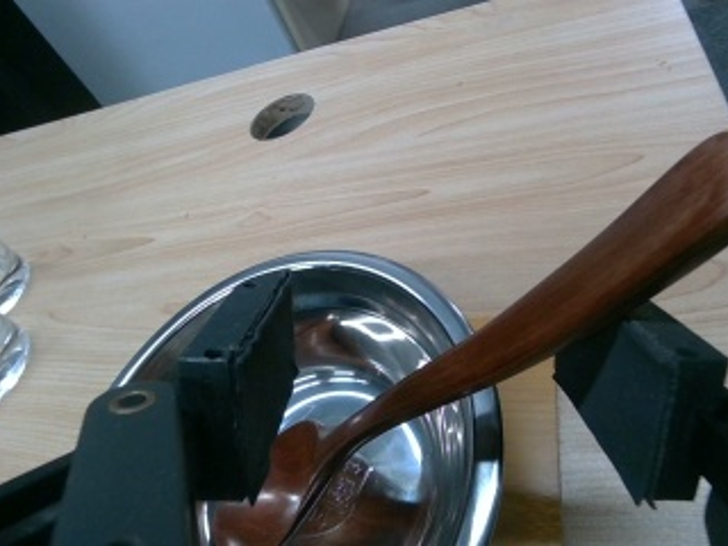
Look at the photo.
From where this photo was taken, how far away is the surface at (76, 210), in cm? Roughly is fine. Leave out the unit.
37
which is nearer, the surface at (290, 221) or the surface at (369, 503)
surface at (369, 503)
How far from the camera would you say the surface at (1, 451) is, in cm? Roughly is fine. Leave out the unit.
25
